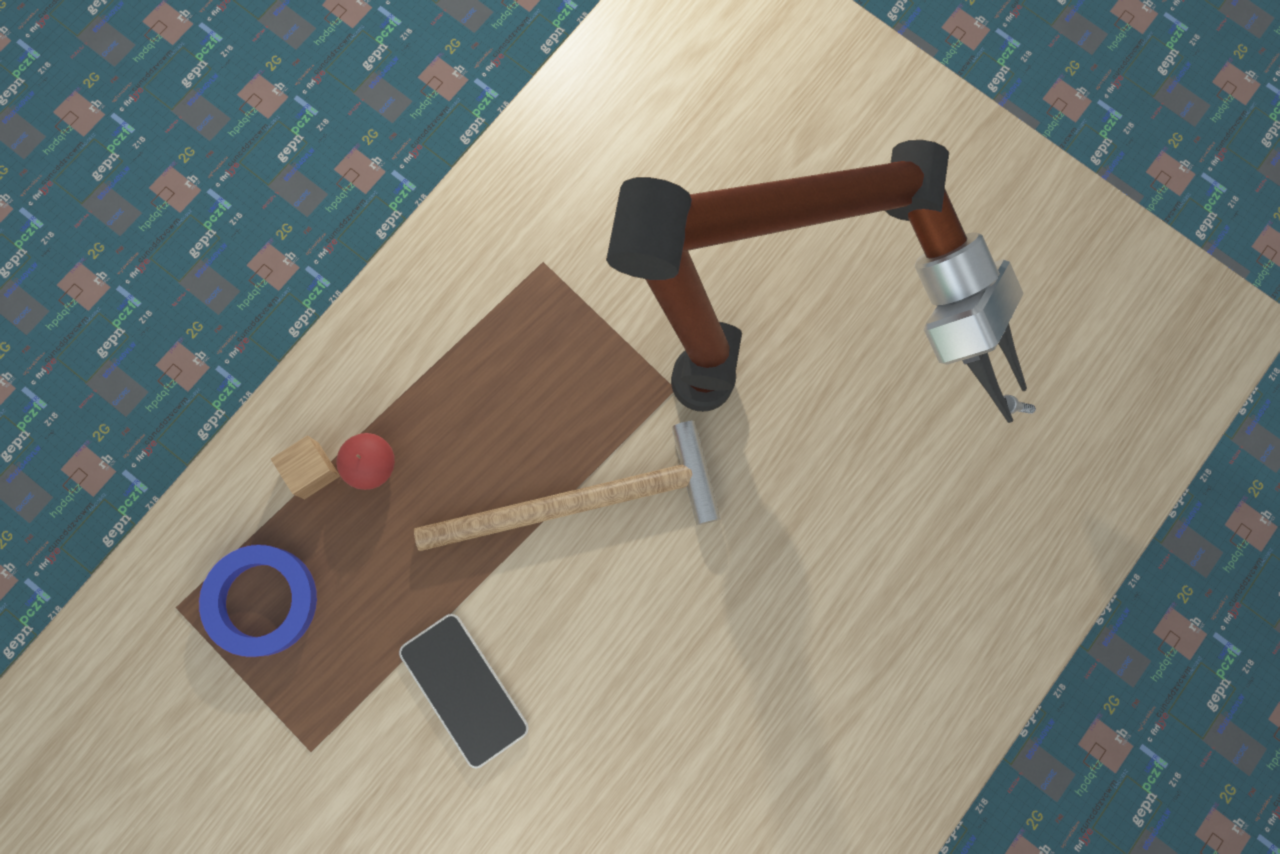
<question>depth of the surface at (860, 591)
Options: 956.1 centimetres | 472.2 centimetres | 233.2 centimetres | 115.2 centimetres</question>
<answer>115.2 centimetres</answer>
<question>What distance separates the surface at (273, 459) from the camera?
Options: 193.3 centimetres | 36.9 centimetres | 64.1 centimetres | 111.3 centimetres</question>
<answer>111.3 centimetres</answer>
<question>Determine whether the bolt at pixel (1018, 406) is positioned farther from the camera than the surface at (2, 648).
Options: No | Yes</question>
<answer>No</answer>
<question>Depth to the cube at pixel (305, 467), please.
Options: 213.0 centimetres | 58.1 centimetres | 111.2 centimetres</question>
<answer>111.2 centimetres</answer>
<question>Estimate the distance from the camera to the surface at (283, 568).
Options: 240.7 centimetres | 51.4 centimetres | 520.8 centimetres | 111.2 centimetres</question>
<answer>111.2 centimetres</answer>
<question>Guess how far the phone at pixel (464, 691) is from the lens.
Options: 55.5 centimetres | 111.0 centimetres</question>
<answer>111.0 centimetres</answer>
<question>From where this photo was taken, how far away is the surface at (678, 359)?
Options: 115.9 centimetres | 481.2 centimetres | 236.1 centimetres</question>
<answer>115.9 centimetres</answer>
